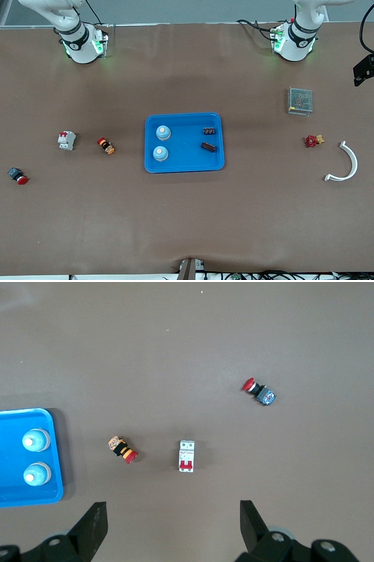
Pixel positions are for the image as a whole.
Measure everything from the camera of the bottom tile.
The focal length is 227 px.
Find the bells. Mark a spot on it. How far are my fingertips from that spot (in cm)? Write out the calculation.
Where the fingertips would meet: at (173, 505), depth ≈ 16.4 cm
Bells: at (36, 440), depth ≈ 58.8 cm
Ahead = object depth − fingertip depth = 58.8 − 16.4 = 42.4 cm
Right of the fingertips ≈ -38.8 cm
Down from the fingertips ≈ -1.4 cm
Total distance = √(ahead² + right² + down²) = √(42.4² + (-38.8)² + (-1.4)²) = 57.5 cm
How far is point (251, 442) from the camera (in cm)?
60.2
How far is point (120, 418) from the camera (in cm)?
61.1
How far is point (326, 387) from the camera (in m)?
0.579
